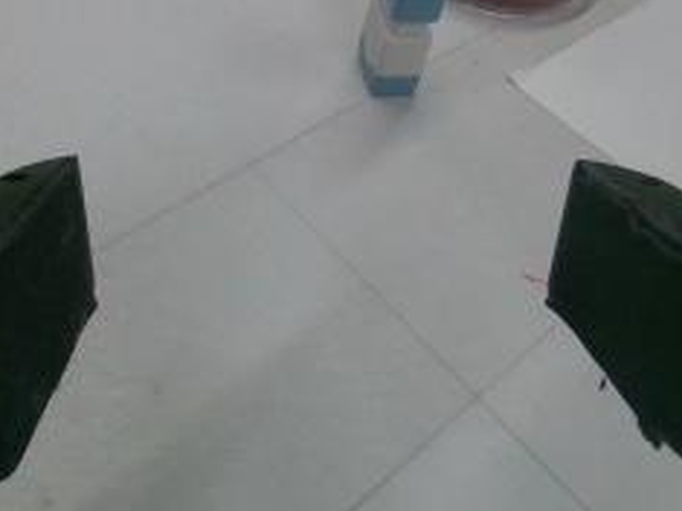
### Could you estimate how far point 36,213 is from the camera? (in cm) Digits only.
8.4

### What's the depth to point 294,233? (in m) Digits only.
0.179

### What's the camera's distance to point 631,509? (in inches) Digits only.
6.0

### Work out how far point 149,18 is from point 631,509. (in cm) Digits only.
20.7

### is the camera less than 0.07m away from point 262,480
no

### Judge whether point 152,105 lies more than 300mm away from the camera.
no

